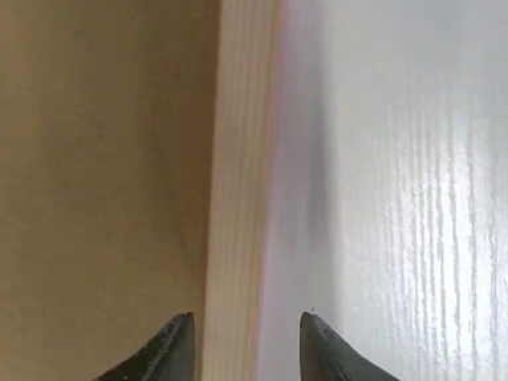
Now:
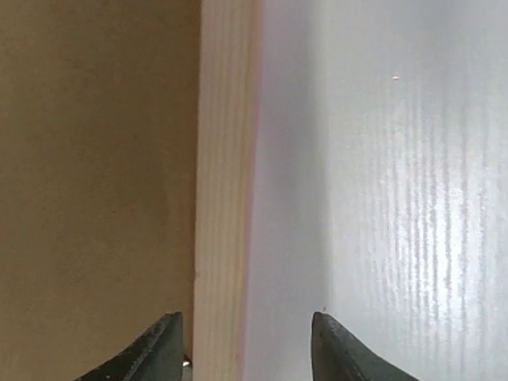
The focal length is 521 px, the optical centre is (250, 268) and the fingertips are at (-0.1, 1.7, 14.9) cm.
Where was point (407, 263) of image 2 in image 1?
[414, 297]
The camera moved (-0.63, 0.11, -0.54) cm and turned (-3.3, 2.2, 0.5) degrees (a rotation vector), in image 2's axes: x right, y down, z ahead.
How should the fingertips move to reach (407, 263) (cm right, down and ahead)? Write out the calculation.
In image 1: (414, 297)
Lens distortion: small
With the camera's turn undone = (414, 297) rotated by (3.3, -2.2, -0.5) degrees = (392, 265)
Parallax in x = 392 - 407 = -15 px
Pixels from centre = 392 - 250 = 142 px
Depth = (focal length * move right - pixels from centre * move ahead) / parallax = (521 * (-0.63) - 142 * (-0.54)) / (-15) = (-328.23 - (-76.68)) / (-15) = -251.55 / (-15) = 16.8 cm
Right of the camera = (x - centre x) * depth / focal length = (407 - 250) * 16.8 / 521 = 5.1 cm
Down from the camera = (y - centre y) * depth / focal length = (263 - 268) * 16.8 / 521 = -0.2 cm
Offset = (right, down, depth) - fingertips = (5.1, -0.2, 16.8) - (-0.1, 1.7, 14.9) = (5.2, -1.9, 1.9) cm
Between the fingers? no
